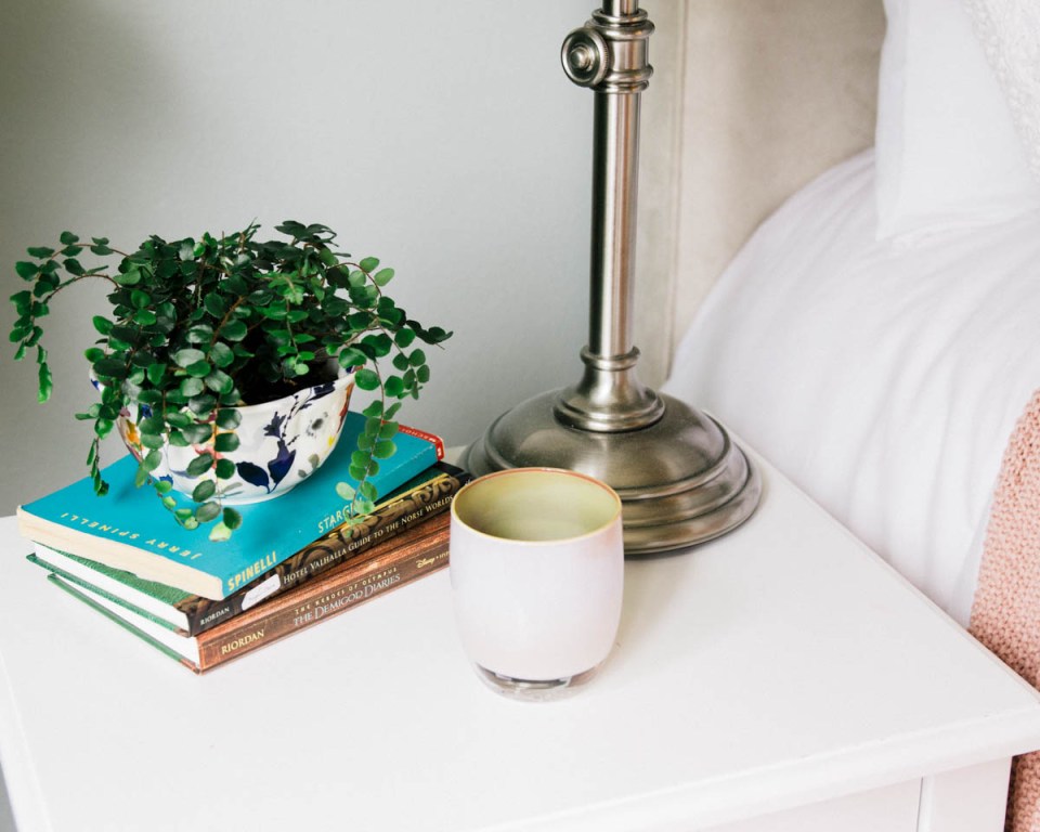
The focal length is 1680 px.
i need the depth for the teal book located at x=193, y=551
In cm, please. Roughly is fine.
roughly 77 centimetres

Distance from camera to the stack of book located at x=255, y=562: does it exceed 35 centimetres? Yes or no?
yes

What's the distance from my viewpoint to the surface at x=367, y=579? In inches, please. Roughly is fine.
roughly 32 inches

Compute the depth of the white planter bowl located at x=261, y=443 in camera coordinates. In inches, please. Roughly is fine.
roughly 31 inches

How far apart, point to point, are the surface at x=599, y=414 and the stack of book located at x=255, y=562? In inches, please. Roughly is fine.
roughly 8 inches

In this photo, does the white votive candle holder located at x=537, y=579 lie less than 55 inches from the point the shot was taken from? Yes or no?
yes

